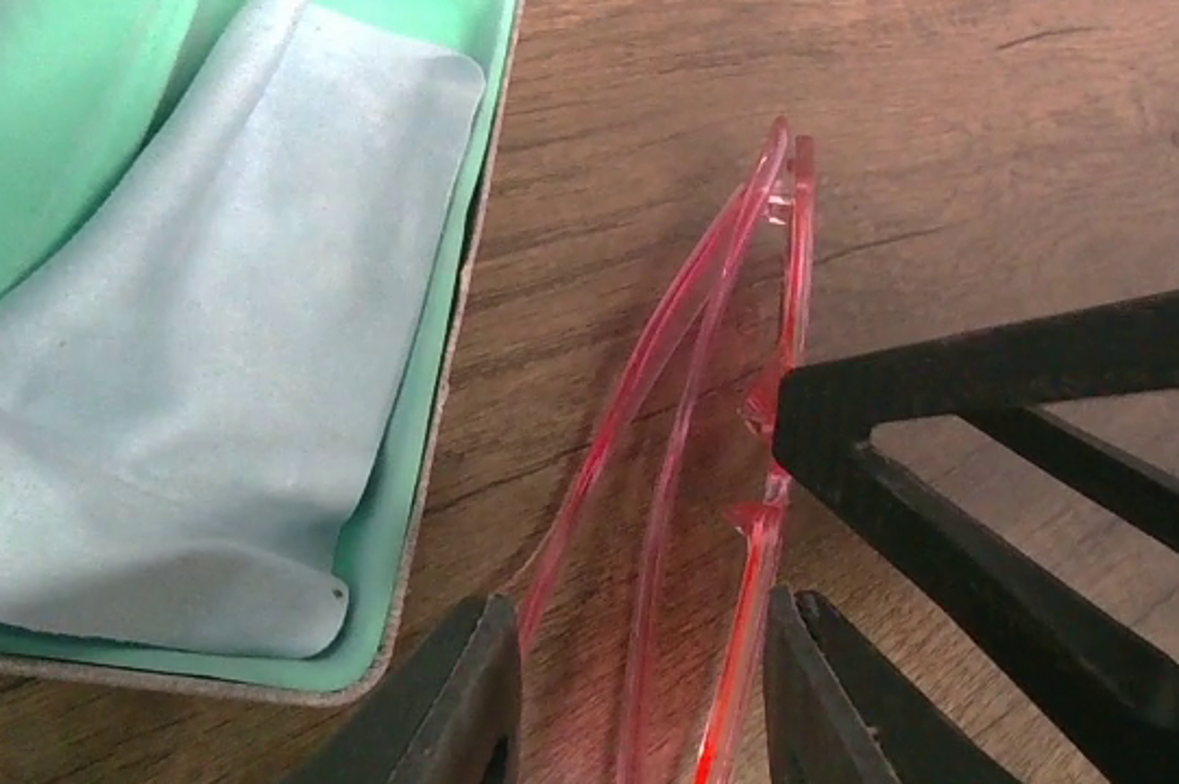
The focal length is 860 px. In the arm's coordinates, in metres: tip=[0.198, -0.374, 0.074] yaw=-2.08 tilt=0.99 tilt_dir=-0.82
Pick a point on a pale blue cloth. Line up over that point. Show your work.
Pale blue cloth: at (162, 414)
Where the gripper would land: (486, 695)
Offset right in the picture: about -0.058 m
Offset up in the picture: about 0.039 m
Picture right, in the arm's axes = (cos(yaw), sin(yaw)) = (cos(-2.08), sin(-2.08)) = (-0.487, -0.873)
Picture up, in the arm's axes = (-sin(yaw), cos(yaw)) = (0.873, -0.487)
Move = offset right * picture right + offset up * picture up = -0.058 * (-0.487, -0.873) + 0.039 * (0.873, -0.487) = (0.062, 0.032) m
Target = tip + move = (0.198, -0.374) + (0.062, 0.032) = (0.260, -0.342) m
Length of the move = sqrt(0.062^2 + 0.032^2) = 0.070 m
Lined up to begin with (within 0.02 m)? 0.070 >= 0.02, so no
